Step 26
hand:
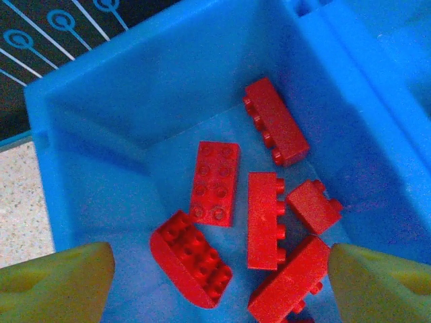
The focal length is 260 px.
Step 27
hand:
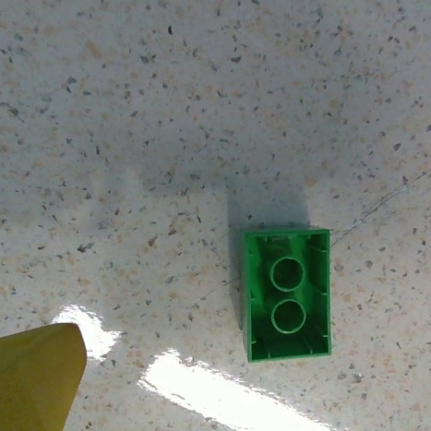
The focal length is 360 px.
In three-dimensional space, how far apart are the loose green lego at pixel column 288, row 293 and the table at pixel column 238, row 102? 7.9 cm
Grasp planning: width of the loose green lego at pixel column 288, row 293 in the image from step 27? 3.2 cm
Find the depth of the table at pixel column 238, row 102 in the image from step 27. 14.9 cm
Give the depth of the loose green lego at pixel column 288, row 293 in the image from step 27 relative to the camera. 13.8 cm
